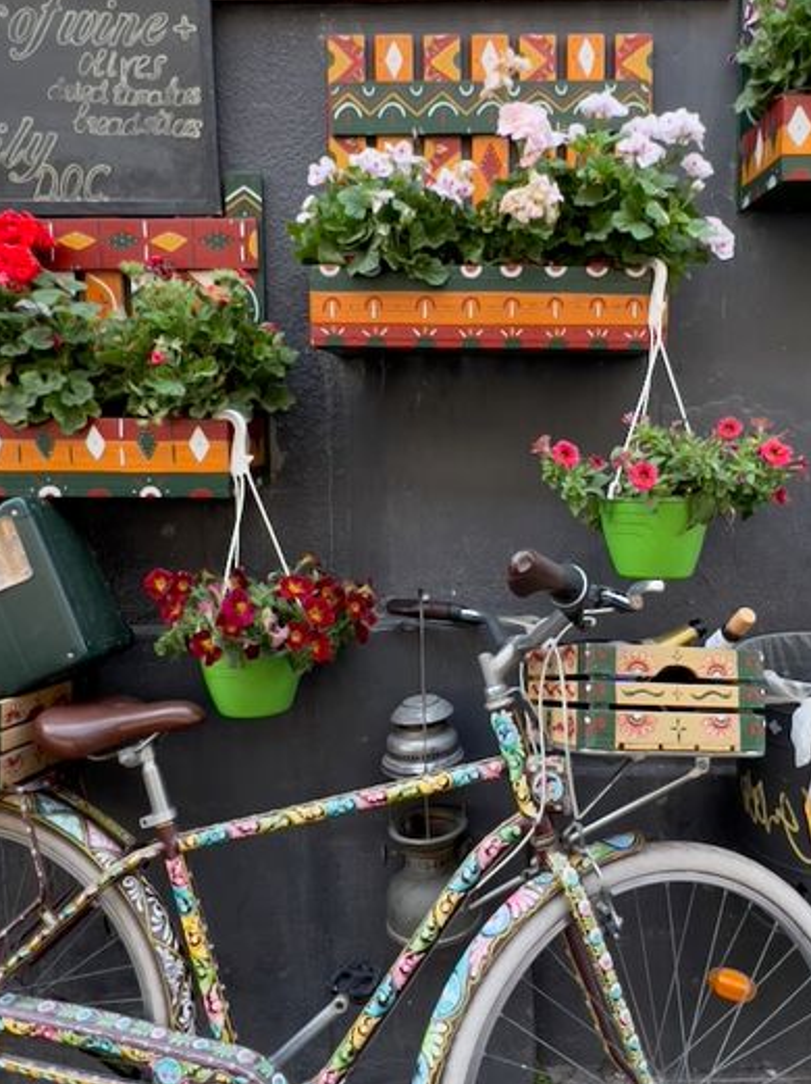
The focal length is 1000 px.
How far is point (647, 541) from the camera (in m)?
2.297
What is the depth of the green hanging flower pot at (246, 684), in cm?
247.3
